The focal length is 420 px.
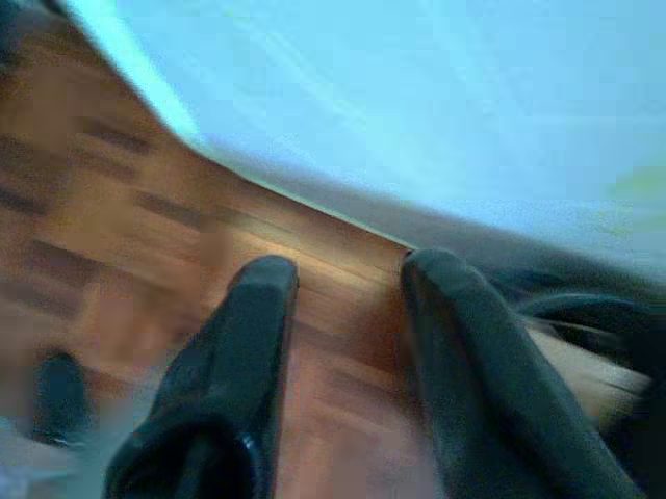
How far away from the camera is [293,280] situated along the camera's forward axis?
10.5 centimetres

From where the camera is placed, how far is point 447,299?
76 millimetres

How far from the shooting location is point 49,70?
0.874m

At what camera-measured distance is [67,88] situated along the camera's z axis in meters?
0.874

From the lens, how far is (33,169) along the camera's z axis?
2.829 feet

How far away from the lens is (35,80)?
0.872m

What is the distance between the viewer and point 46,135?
2.855ft
